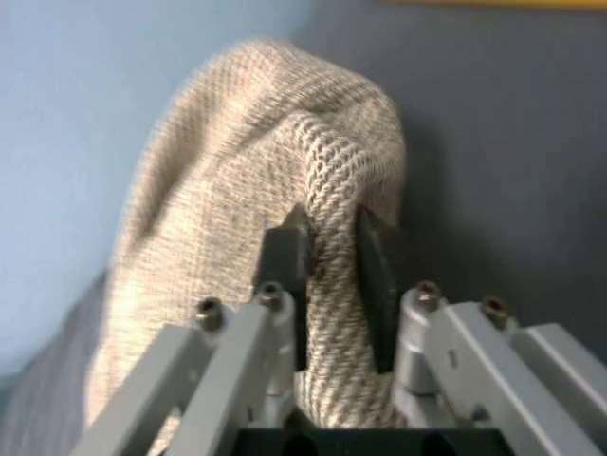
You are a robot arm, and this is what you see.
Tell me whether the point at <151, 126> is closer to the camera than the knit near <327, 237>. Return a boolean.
false
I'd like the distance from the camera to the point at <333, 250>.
around 0.136 meters
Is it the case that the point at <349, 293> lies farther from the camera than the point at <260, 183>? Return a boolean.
false
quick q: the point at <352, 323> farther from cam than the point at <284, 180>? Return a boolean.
false
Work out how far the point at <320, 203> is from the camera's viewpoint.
around 0.141 meters
